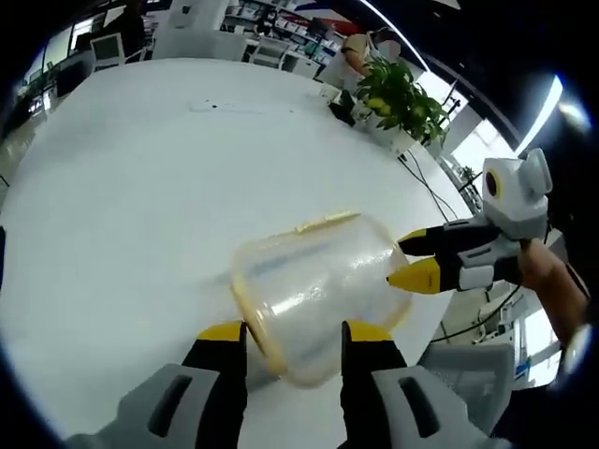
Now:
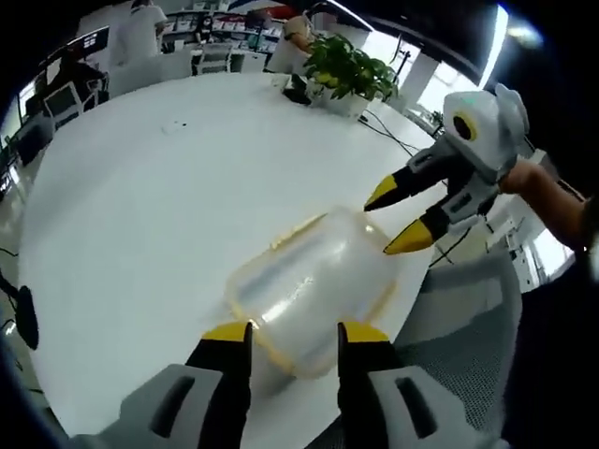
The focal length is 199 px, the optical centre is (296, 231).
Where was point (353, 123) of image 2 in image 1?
[392, 159]
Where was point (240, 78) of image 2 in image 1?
[290, 77]
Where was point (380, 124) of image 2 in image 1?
[416, 168]
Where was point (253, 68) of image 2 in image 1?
[304, 74]
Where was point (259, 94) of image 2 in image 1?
[305, 99]
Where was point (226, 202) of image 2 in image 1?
[232, 210]
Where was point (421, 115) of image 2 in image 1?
[453, 167]
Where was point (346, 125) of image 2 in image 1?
[385, 158]
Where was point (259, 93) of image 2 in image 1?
[305, 98]
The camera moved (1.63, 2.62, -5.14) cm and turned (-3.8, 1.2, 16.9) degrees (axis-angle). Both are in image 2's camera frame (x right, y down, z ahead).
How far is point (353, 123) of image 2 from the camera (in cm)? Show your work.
In image 1: (392, 159)
Lens distortion: too large to triangulate
Depth ≈ 65.4 cm
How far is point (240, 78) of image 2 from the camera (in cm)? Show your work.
In image 1: (290, 77)
Lens distortion: too large to triangulate
Depth ≈ 73.3 cm
